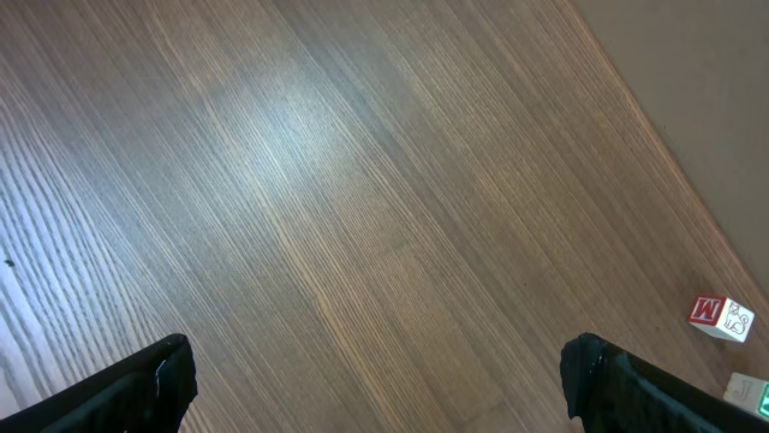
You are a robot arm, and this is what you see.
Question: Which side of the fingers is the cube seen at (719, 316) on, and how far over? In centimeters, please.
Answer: 30.0 cm to the right.

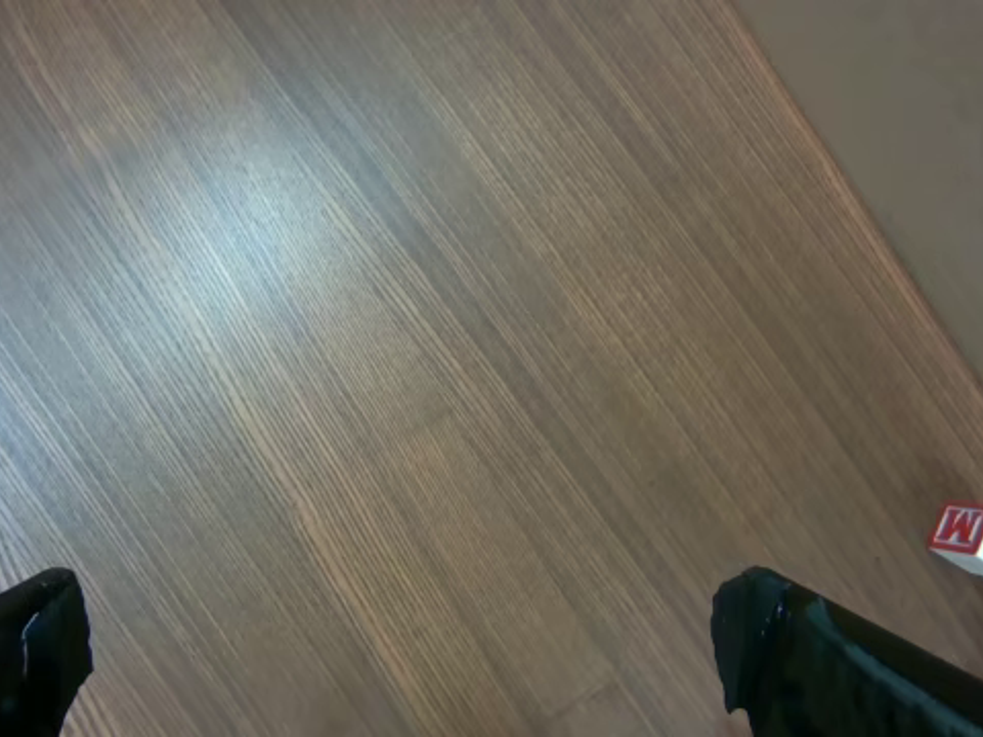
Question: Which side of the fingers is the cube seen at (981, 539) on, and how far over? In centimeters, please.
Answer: 30.0 cm to the right.

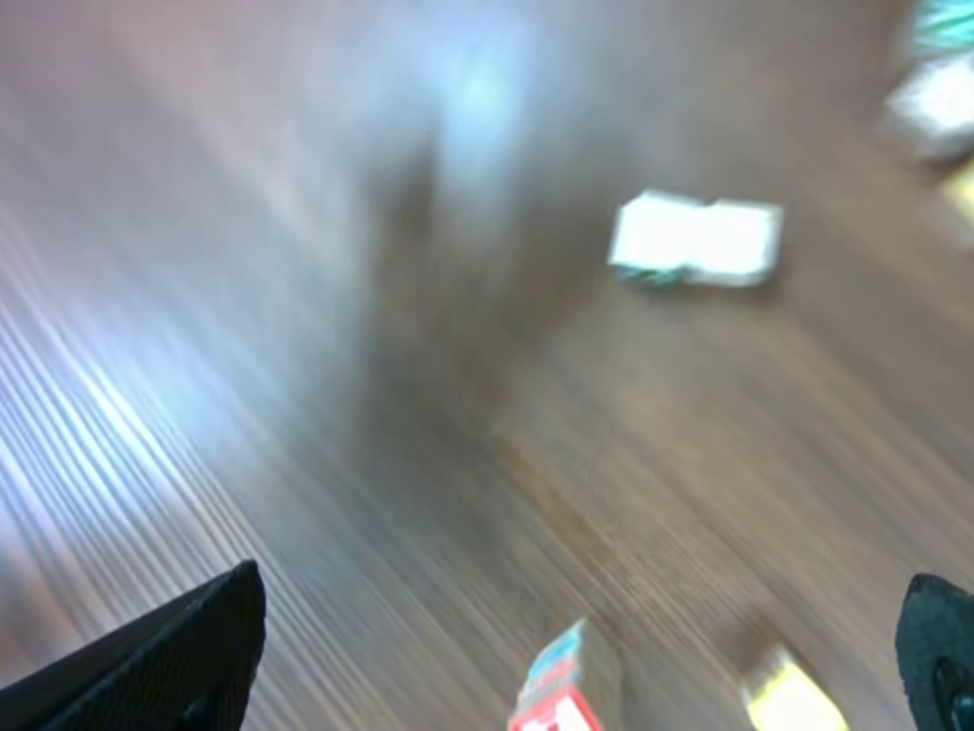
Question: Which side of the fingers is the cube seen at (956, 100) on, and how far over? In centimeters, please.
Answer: 16.4 cm to the right.

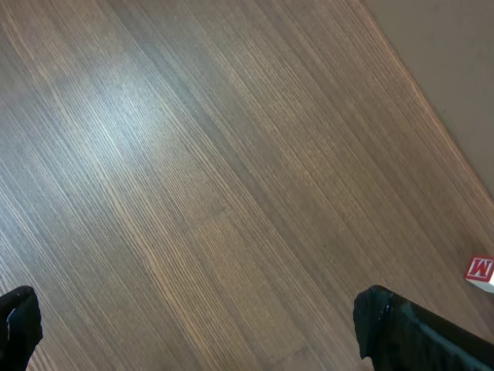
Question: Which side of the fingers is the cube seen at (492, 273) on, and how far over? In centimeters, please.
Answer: 30.6 cm to the right.

